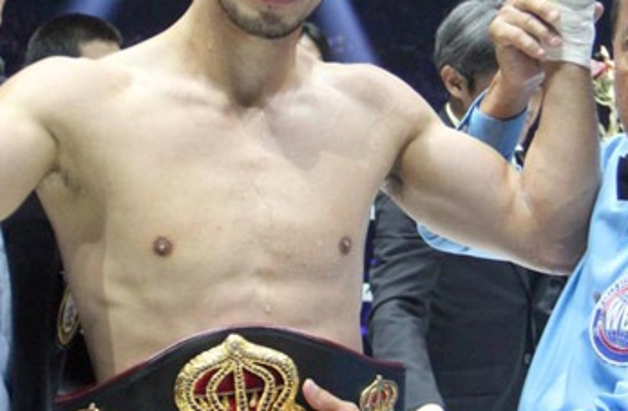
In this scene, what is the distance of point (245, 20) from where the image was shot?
1.42 m

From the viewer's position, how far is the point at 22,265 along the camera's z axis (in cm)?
158

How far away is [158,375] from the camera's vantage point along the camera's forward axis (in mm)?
1315

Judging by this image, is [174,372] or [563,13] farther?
[563,13]

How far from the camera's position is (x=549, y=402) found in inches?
63.1

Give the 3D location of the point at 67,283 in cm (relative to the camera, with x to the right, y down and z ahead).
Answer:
(-31, 10, 146)

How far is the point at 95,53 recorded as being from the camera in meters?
3.49

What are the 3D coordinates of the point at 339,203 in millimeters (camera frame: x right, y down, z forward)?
(32, -2, 1484)

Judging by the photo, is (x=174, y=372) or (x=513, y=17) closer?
(x=174, y=372)

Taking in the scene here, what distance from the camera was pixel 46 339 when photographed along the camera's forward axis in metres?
1.57

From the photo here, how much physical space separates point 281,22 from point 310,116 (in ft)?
0.49

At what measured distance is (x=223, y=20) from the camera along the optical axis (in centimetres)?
147

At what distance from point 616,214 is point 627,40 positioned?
23 cm

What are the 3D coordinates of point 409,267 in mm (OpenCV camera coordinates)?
(202, 129, 2506)

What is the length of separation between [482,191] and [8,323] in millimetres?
684

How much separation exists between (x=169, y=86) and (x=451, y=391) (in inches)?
55.4

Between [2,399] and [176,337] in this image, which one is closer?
[176,337]

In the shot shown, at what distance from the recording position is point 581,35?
5.27ft

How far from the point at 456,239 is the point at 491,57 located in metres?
1.10

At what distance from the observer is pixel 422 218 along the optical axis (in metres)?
1.64

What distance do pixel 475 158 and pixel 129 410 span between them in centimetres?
58
